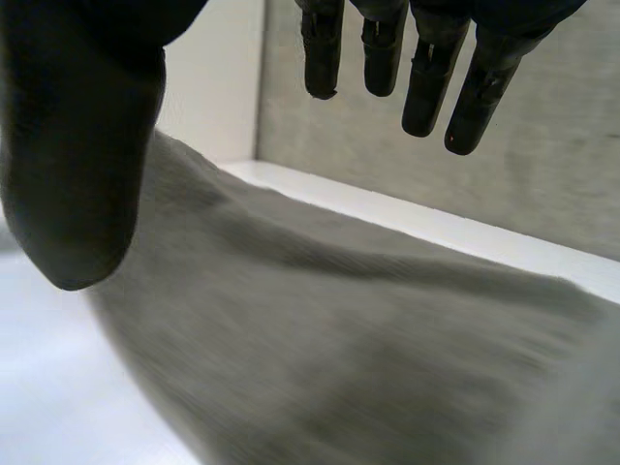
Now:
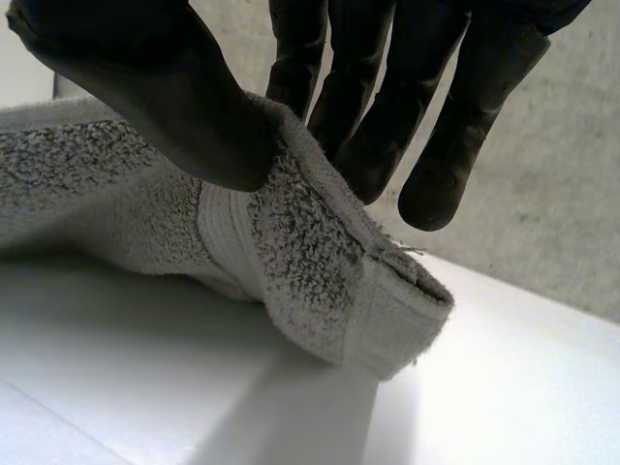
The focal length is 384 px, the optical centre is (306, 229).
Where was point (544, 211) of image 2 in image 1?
out of view
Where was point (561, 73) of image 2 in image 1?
out of view
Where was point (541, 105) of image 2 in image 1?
out of view
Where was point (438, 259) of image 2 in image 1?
out of view
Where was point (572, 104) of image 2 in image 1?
out of view
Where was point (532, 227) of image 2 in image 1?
out of view
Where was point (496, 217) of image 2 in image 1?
out of view
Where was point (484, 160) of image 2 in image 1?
out of view
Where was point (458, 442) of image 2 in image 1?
out of view
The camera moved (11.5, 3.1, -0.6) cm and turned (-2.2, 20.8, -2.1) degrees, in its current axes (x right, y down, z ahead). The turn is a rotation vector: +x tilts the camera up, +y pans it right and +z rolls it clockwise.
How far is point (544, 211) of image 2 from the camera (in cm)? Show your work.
In image 1: out of view, so can't triangulate
Depth by eye ≈ 57.1 cm
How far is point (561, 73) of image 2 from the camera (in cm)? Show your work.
In image 1: out of view, so can't triangulate
Depth by eye ≈ 53.0 cm
